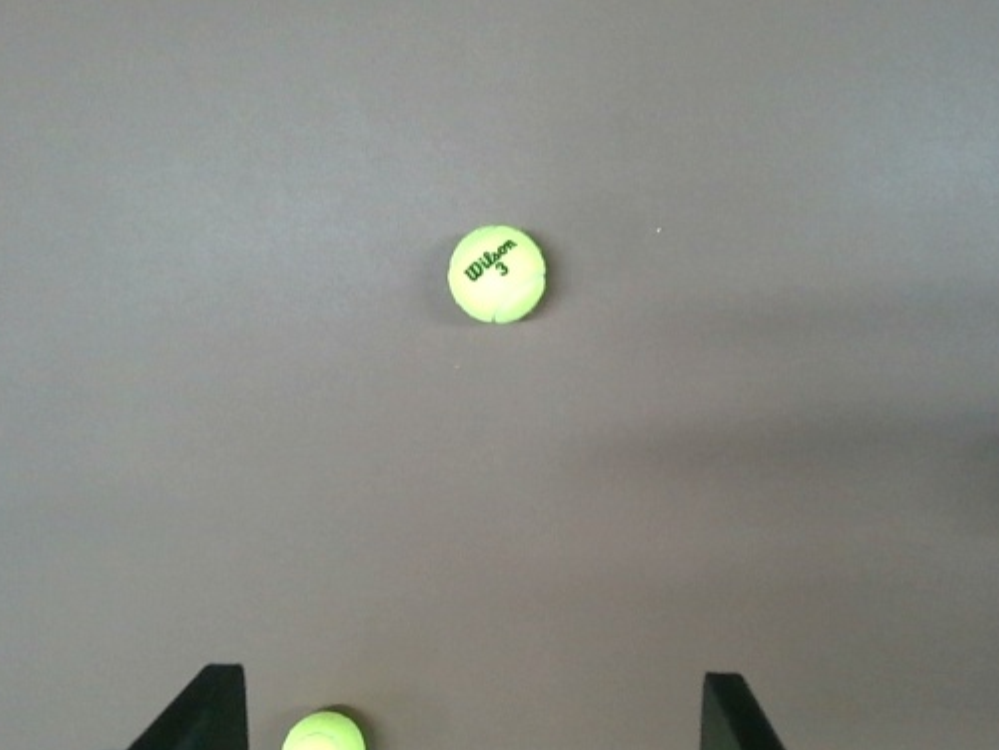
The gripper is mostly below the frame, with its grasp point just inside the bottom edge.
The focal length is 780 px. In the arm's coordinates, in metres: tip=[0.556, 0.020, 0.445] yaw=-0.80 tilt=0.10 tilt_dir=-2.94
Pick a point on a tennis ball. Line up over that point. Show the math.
Tennis ball: pixel (498, 263)
Going straight down, the gripper lands at: (540, 405)
Offset right in the image ≈ -0.025 m
Offset up in the image ≈ 0.108 m
Image right, in the arm's axes = (cos(yaw), sin(yaw)) = (cos(-0.80), sin(-0.80)) = (0.697, -0.717)
Image up, in the arm's axes = (-sin(yaw), cos(yaw)) = (0.717, 0.697)
Move = offset right · image right + offset up · image up = -0.025 · (0.697, -0.717) + 0.108 · (0.717, 0.697) = (0.060, 0.093) m
New position = tip + move = (0.556, 0.020) + (0.060, 0.093) = (0.616, 0.113) m
Distance to move = √(0.060² + 0.093²) = 0.111 m
Lined up before moving (within 0.02 m)? 0.111 ≥ 0.02, so no
